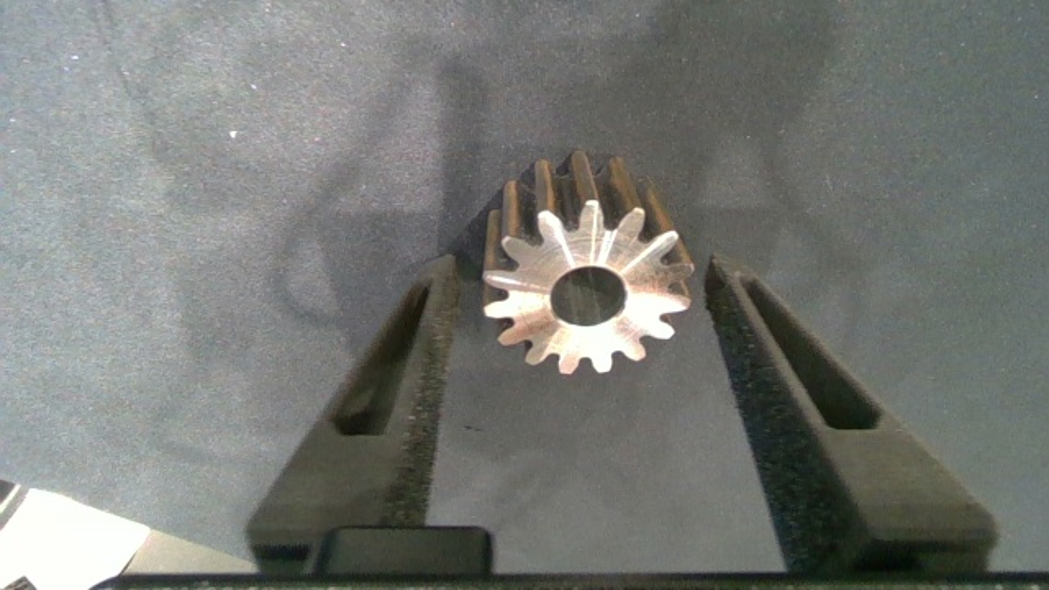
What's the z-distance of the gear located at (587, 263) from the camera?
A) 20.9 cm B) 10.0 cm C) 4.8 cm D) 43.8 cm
B
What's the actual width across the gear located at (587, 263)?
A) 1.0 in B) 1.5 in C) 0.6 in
B
